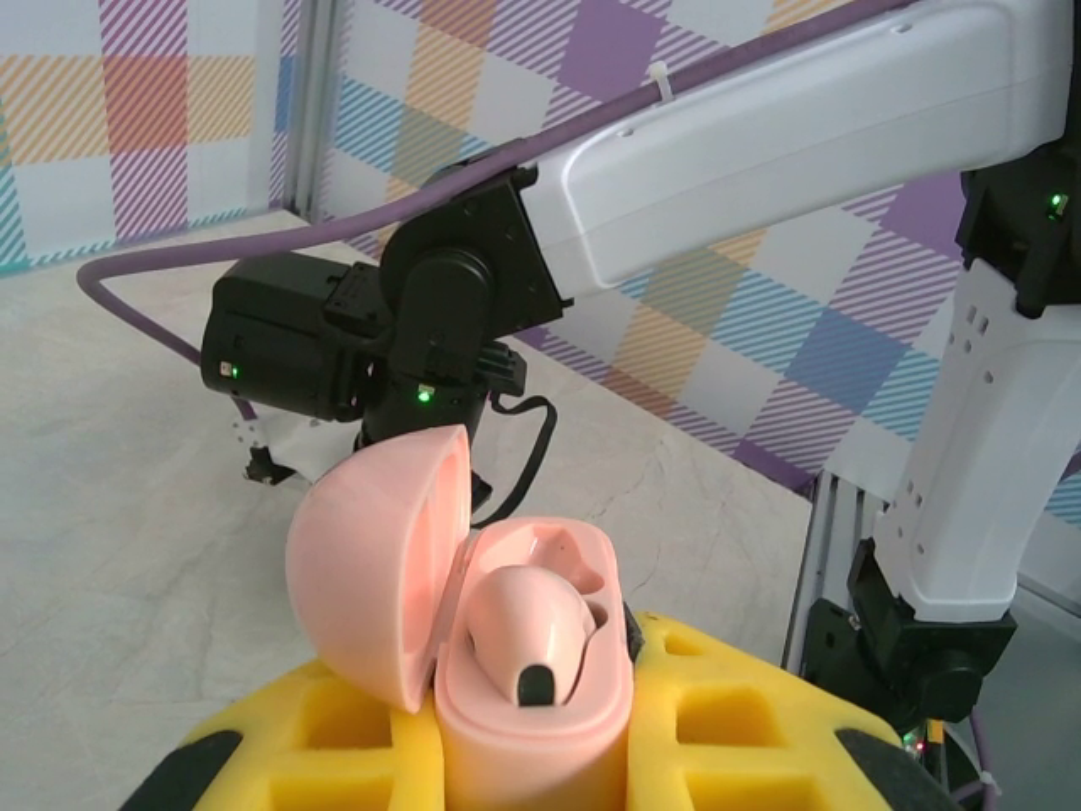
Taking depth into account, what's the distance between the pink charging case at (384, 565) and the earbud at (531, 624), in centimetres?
Approximately 1.5 centimetres.

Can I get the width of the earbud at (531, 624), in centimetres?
Approximately 1.2 centimetres.

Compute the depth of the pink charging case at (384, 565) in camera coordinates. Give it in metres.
Approximately 0.060 metres.

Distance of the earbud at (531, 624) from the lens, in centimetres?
Approximately 6.3 centimetres.

